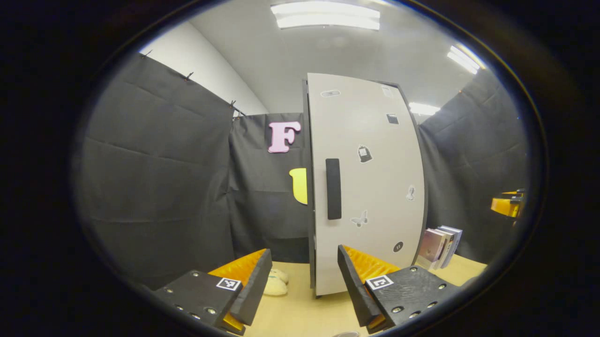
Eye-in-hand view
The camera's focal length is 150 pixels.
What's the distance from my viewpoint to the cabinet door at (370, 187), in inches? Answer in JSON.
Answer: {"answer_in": 16.8}
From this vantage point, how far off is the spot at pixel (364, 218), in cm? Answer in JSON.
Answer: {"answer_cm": 41.4}
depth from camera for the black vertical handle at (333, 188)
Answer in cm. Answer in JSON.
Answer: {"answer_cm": 41.0}
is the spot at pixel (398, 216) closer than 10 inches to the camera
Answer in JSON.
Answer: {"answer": false}
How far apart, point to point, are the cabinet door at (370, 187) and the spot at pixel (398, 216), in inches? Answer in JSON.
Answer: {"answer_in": 6.4}
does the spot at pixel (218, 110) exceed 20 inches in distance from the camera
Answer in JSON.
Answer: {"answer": true}
